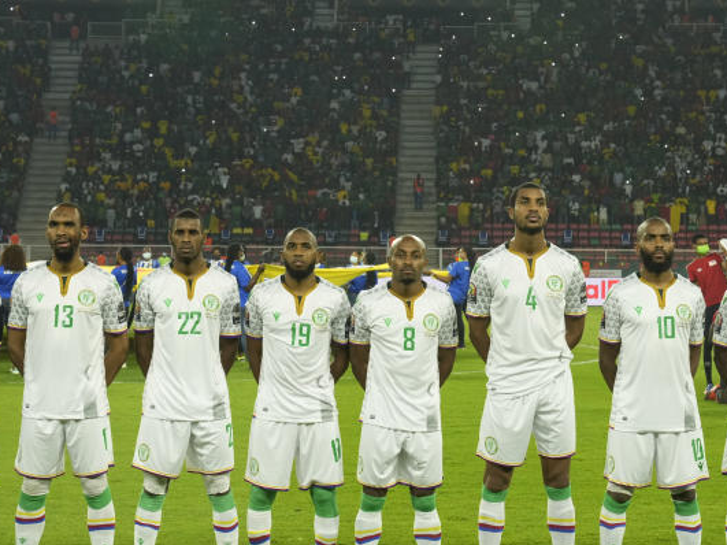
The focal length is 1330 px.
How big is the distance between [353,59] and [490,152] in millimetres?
6602

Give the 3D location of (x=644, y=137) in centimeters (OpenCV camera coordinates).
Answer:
(805, -387, 3775)

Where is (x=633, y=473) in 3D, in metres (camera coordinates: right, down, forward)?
(1.53, 1.14, 7.52)

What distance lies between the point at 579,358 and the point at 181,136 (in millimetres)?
19465

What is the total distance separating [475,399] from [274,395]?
958cm

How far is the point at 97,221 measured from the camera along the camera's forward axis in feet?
119

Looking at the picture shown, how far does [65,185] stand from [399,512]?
29.1 m

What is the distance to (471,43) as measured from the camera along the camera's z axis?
4199 centimetres

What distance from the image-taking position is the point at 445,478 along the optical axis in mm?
11663

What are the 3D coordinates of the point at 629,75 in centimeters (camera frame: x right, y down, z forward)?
(810, -599, 4014)

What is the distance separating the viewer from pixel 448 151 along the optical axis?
38.1 metres

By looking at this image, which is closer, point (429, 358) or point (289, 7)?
point (429, 358)

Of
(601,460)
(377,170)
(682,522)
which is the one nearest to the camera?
(682,522)

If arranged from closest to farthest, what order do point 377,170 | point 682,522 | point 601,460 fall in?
point 682,522 < point 601,460 < point 377,170

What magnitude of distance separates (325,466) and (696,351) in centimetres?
227

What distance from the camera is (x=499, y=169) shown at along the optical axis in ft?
122

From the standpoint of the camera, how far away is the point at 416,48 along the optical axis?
42.7 m

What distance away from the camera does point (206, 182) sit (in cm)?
3715

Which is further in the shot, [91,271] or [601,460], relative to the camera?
[601,460]

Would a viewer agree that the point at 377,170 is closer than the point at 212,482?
No

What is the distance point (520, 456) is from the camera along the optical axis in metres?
7.60

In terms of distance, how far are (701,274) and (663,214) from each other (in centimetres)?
1886

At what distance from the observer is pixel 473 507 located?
34.3ft
